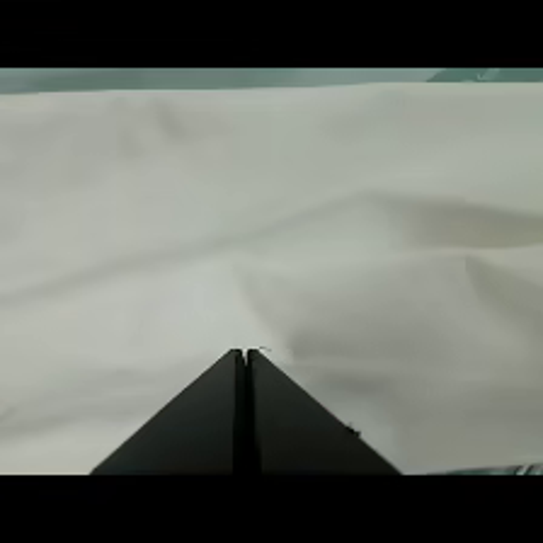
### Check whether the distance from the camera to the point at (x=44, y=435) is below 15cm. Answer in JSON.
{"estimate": false}

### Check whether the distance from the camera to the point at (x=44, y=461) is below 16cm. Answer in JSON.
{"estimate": false}

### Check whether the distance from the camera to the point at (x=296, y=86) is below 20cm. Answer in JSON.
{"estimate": false}

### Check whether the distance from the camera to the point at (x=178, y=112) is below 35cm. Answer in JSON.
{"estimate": true}

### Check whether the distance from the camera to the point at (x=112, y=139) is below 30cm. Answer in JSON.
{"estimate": true}

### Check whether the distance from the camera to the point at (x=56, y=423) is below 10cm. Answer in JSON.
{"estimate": false}

